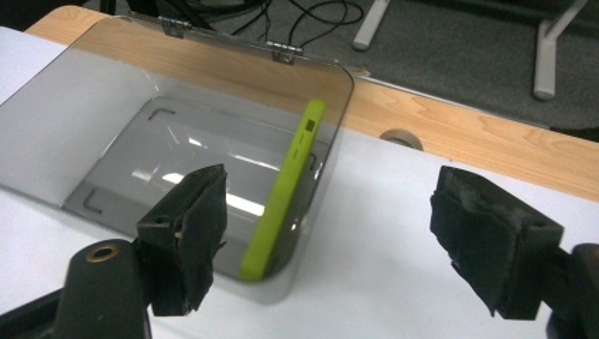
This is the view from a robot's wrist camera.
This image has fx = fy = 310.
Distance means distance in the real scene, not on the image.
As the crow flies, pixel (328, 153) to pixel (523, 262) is thirteen centimetres.
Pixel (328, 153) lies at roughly twenty centimetres from the camera.
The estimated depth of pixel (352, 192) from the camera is twenty-nine centimetres.
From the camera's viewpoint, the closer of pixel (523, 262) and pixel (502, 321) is pixel (523, 262).
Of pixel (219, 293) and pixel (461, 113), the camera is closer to pixel (219, 293).
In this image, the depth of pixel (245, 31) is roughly one hundred forty-five centimetres.
